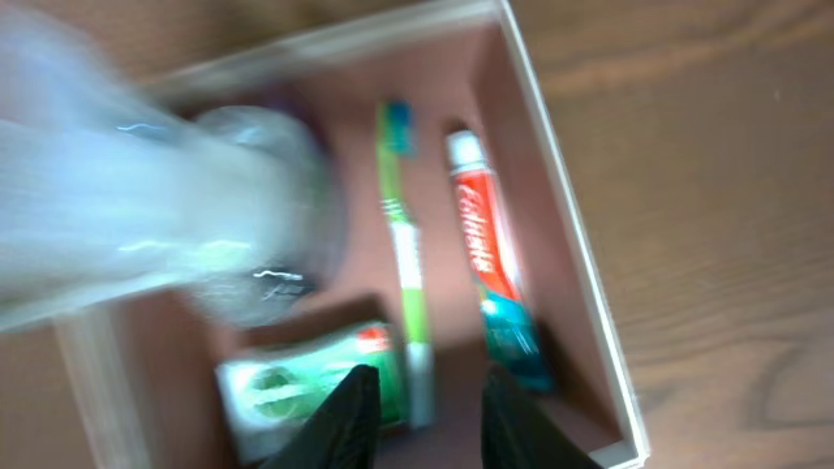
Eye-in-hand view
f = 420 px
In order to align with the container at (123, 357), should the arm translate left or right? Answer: Left.
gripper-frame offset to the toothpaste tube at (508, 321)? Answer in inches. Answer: Right 2.1 inches, down 3.3 inches, forward 5.2 inches.
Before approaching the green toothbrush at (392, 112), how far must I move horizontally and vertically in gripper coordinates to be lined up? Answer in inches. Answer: Left 0.7 inches, up 1.0 inches.
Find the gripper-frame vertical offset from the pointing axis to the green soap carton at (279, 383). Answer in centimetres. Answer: Down 9.6 centimetres.
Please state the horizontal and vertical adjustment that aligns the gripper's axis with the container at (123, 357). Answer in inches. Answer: Left 4.5 inches, down 1.7 inches.
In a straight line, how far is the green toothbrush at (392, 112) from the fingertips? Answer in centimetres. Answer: About 19.7 centimetres.
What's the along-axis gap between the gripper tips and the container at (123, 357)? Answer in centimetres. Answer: About 5.5 centimetres.
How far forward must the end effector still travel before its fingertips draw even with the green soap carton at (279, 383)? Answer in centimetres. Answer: About 9.5 centimetres.
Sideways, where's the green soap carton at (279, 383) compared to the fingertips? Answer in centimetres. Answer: Left 7.4 centimetres.
